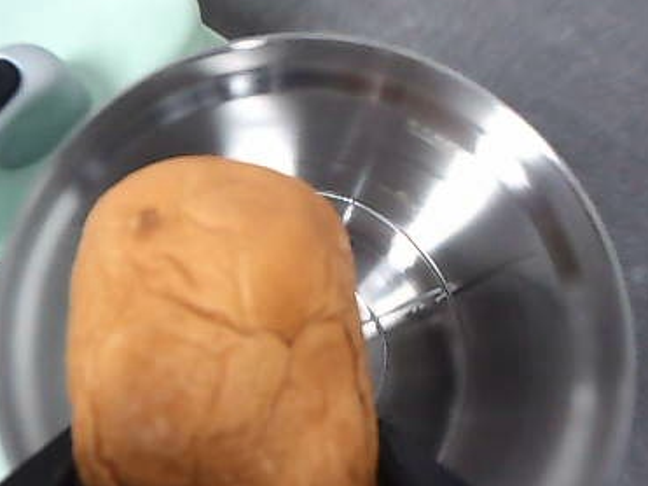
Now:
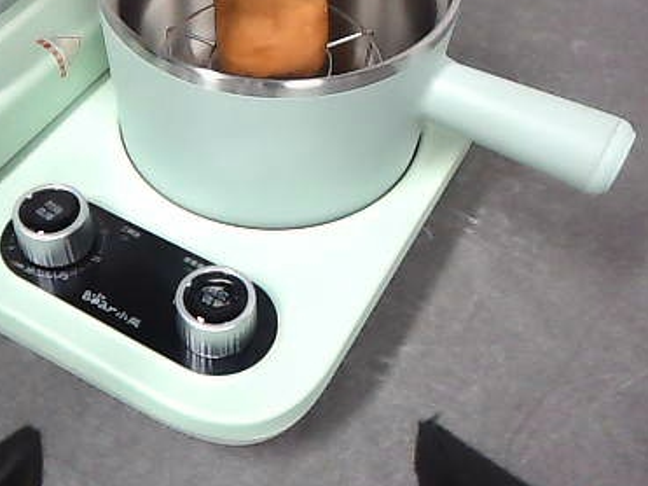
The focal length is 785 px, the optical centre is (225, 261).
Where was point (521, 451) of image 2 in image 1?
out of view
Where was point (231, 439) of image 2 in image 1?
out of view
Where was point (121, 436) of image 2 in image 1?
out of view
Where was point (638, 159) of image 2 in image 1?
out of view
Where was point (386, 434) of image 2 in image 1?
out of view
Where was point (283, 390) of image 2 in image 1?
out of view
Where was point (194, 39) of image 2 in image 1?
hidden
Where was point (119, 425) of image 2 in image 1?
out of view
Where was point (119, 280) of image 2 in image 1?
out of view
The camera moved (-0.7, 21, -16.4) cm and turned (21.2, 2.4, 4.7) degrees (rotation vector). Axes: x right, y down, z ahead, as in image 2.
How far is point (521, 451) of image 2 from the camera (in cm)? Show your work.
In image 1: out of view, so can't triangulate
Depth ≈ 35.4 cm
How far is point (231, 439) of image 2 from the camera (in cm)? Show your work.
In image 1: out of view, so can't triangulate
Depth ≈ 31.4 cm
